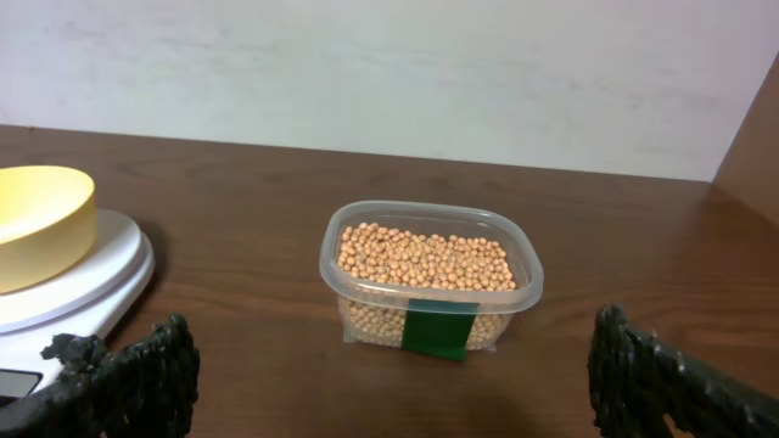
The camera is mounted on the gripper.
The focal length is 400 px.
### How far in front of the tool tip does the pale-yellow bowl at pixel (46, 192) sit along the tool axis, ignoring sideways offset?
0.222 m.

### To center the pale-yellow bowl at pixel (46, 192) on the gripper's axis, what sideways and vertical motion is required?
Left by 0.276 m; down by 0.042 m.

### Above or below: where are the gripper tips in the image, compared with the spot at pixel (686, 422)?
Above.

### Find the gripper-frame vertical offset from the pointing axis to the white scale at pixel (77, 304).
Down by 0.093 m.

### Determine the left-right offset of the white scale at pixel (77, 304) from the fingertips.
Left by 0.210 m.

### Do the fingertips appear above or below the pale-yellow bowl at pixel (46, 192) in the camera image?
Below.

